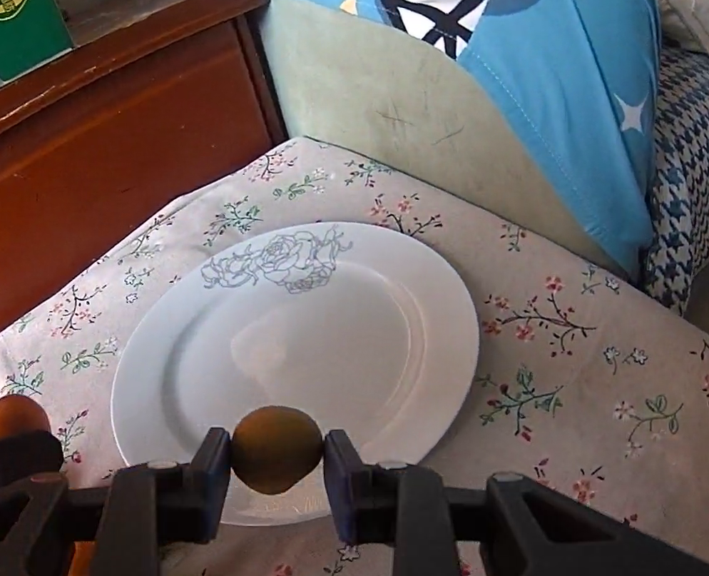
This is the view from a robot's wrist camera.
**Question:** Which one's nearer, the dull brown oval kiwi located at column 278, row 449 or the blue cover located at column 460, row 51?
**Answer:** dull brown oval kiwi

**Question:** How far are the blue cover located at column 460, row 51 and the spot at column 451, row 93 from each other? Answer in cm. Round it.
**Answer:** 4

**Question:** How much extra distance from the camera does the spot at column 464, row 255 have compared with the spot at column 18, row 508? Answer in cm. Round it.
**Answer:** 24

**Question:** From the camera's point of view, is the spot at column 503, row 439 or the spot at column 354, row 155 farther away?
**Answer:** spot at column 354, row 155

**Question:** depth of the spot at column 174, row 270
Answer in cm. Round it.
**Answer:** 37

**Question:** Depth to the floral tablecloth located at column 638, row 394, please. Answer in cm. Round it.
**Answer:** 23

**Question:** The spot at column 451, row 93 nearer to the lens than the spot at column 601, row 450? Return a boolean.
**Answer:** false

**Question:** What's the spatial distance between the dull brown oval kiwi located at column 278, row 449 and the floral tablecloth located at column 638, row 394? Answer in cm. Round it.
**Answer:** 18

